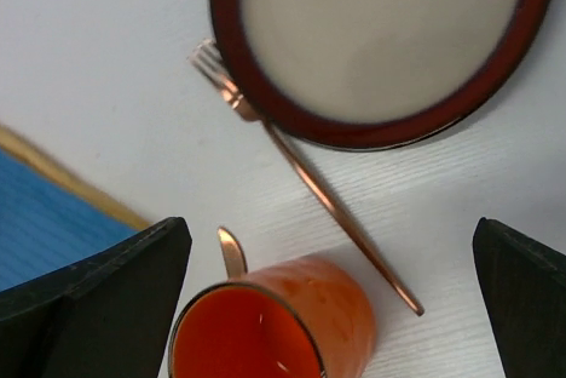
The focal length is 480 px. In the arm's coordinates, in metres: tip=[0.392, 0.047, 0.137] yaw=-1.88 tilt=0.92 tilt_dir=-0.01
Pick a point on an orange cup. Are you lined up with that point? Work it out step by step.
Orange cup: pixel (272, 345)
Going straight down, the gripper lands at: (419, 199)
Gap right in the picture ≈ -0.094 m
Gap up in the picture ≈ -0.096 m
Picture right, in the arm's axes = (cos(yaw), sin(yaw)) = (cos(-1.88), sin(-1.88)) = (-0.304, -0.953)
Picture up, in the arm's axes = (-sin(yaw), cos(yaw)) = (0.953, -0.304)
Move = gap right × picture right + gap up × picture up = -0.094 × (-0.304, -0.953) + (-0.096) × (0.953, -0.304) = (-0.063, 0.119) m
Goal = tip + move = (0.392, 0.047) + (-0.063, 0.119) = (0.329, 0.166) m
Distance to move = √((-0.063)² + 0.119²) = 0.135 m
Lined up (within 0.02 m)? 0.135 ≥ 0.02, so no
